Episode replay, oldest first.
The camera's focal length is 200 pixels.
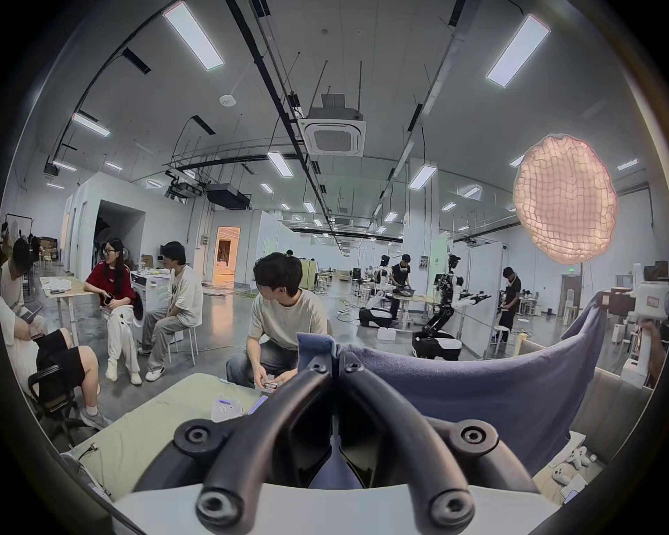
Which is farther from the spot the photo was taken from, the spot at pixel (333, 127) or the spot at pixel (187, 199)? spot at pixel (187, 199)
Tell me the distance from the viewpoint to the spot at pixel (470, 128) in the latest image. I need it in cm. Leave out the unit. 337
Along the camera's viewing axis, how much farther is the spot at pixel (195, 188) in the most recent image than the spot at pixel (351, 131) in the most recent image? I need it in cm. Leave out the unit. 305
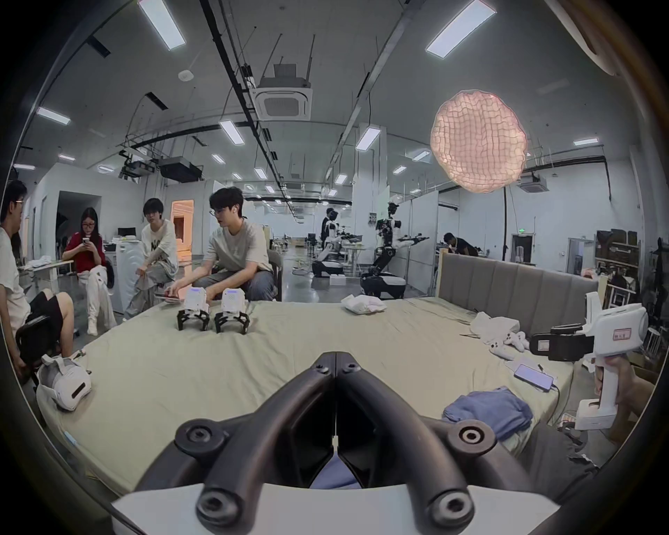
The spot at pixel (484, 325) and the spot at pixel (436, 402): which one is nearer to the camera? spot at pixel (436, 402)
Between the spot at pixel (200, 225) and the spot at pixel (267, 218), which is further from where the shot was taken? spot at pixel (267, 218)
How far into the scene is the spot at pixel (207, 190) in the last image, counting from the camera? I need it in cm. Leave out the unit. 581
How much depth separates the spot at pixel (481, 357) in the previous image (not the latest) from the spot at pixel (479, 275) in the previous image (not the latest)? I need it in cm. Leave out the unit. 43
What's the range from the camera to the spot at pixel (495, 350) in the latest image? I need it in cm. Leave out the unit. 59
